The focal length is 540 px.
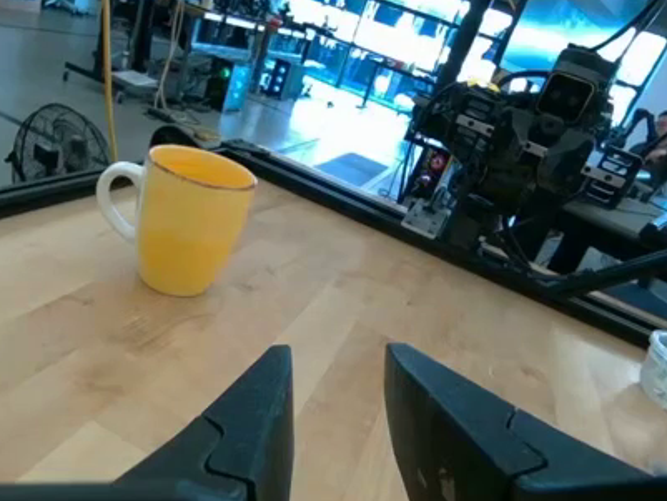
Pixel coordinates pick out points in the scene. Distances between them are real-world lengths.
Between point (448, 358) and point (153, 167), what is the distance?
1.008 ft

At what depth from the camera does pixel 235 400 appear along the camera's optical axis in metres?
0.08

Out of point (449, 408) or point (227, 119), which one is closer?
point (449, 408)

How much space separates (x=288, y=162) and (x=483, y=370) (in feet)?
1.58

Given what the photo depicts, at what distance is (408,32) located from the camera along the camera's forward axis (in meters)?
4.38

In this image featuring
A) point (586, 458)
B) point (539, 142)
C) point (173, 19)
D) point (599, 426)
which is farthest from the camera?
point (173, 19)

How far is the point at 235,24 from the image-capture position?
434.5 centimetres

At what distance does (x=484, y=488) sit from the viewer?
0.216ft

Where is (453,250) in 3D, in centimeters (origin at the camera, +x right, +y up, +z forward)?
(16.2, -0.1, 75.4)

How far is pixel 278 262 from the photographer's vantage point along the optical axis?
55.9 cm

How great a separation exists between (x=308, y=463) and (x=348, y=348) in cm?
14.5

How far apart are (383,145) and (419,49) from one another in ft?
2.61

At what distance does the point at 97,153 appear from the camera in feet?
5.73

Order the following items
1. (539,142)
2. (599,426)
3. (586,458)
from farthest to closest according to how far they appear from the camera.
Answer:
(539,142)
(599,426)
(586,458)

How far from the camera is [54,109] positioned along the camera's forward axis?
67.24 inches

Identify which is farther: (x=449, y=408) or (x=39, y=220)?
(x=39, y=220)

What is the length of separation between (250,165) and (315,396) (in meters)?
0.50

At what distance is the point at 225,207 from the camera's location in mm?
394

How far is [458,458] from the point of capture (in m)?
0.07

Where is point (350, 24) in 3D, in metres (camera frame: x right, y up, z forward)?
(0.125, 1.844, 4.471)

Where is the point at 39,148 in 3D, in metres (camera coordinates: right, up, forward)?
(-0.975, 0.337, 1.707)

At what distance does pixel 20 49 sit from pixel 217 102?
2.02 metres
